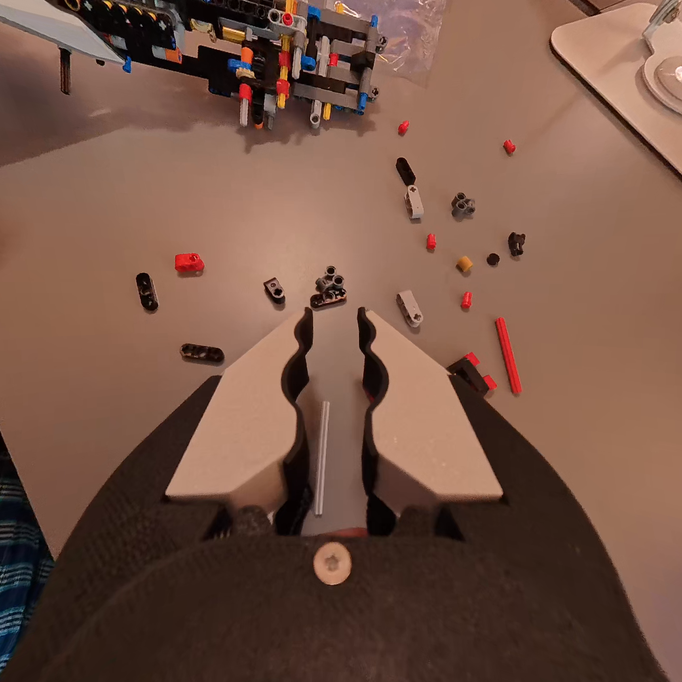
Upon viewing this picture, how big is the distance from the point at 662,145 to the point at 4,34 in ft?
1.73

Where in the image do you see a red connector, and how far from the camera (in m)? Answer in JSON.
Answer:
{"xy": [189, 261], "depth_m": 0.187}

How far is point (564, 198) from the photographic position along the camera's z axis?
0.25 meters

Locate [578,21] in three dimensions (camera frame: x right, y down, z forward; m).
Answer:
(0.231, -0.312, 0.317)

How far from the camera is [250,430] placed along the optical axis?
0.08m

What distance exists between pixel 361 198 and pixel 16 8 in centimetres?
21.3

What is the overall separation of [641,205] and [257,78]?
0.30m

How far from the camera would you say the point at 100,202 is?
0.20 m

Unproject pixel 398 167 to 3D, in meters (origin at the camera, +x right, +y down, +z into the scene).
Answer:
(0.042, -0.127, 0.235)

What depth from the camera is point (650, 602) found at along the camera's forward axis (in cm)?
16.5

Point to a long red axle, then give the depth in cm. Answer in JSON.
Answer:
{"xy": [508, 355], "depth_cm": 19.5}

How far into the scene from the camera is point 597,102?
0.29 m

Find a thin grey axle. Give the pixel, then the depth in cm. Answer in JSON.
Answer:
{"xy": [322, 456], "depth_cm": 16.8}

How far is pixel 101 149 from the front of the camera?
0.21 m

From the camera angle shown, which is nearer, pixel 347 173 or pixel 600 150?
pixel 347 173

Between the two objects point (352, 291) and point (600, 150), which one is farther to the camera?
point (600, 150)

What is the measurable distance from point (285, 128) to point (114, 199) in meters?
0.13

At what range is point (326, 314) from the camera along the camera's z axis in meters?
0.20

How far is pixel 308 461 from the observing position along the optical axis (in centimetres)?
16.5

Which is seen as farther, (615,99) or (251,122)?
(615,99)
